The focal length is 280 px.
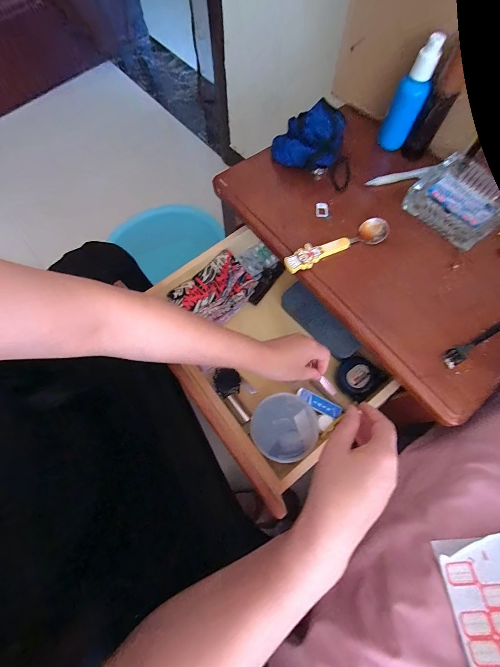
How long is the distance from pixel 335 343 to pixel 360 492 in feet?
0.948

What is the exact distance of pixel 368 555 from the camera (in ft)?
1.180

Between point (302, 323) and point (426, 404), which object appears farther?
point (302, 323)

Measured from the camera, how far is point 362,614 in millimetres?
311

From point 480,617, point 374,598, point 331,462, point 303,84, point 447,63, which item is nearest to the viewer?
point 331,462

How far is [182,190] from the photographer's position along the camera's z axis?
1.310 meters

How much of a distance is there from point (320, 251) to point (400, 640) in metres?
0.435

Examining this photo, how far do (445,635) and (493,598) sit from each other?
6.0 centimetres

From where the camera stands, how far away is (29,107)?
3.659 feet

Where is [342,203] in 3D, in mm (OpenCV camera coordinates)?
(143, -200, 437)

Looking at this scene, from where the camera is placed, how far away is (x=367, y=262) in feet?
1.306

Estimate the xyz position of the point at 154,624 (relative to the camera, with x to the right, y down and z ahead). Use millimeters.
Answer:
(-80, 246, 240)

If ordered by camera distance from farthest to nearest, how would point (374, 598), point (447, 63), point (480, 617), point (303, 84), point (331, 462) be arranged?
point (303, 84) > point (447, 63) > point (374, 598) > point (480, 617) > point (331, 462)

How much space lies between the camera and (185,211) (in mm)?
895

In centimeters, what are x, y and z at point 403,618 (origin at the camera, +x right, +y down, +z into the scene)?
(15.7, 29.2, 29.1)

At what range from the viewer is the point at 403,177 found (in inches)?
17.55

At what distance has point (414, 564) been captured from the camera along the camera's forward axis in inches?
12.44

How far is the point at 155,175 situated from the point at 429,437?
138.9 cm

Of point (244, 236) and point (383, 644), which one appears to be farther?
point (244, 236)

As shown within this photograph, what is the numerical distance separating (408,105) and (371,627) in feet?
2.162

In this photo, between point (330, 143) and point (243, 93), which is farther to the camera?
point (243, 93)

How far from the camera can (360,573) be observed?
1.153 feet

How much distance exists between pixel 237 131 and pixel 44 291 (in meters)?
1.066
